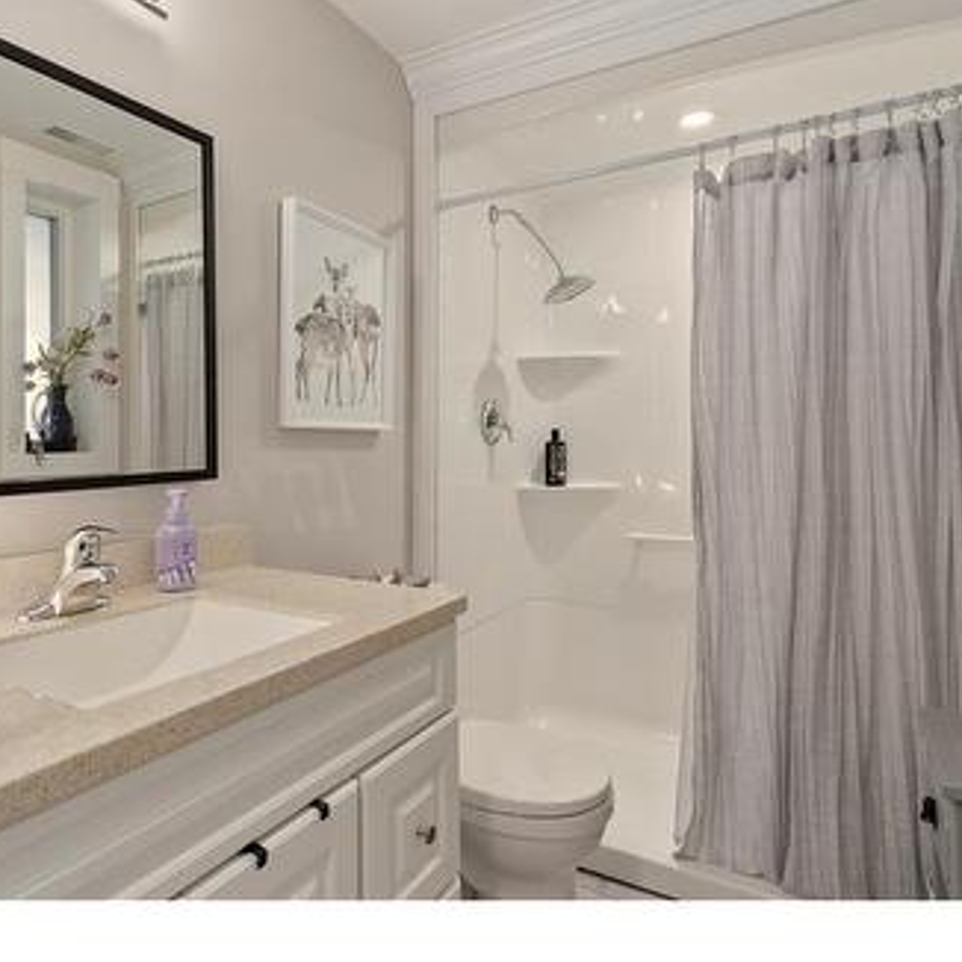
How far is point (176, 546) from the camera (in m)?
1.259
